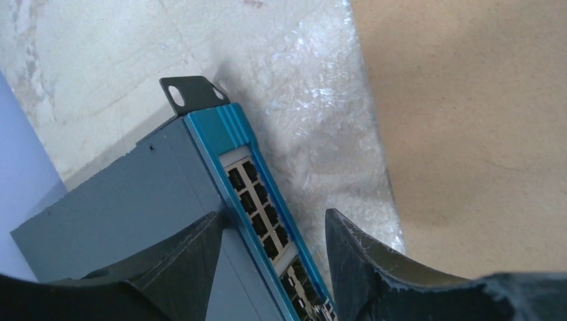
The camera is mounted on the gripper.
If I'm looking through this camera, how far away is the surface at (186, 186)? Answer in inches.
~6.1 inches.
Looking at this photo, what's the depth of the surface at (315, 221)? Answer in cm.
~17.6 centimeters.
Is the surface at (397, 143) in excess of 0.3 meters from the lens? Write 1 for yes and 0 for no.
0
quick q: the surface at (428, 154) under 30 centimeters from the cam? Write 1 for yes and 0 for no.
1
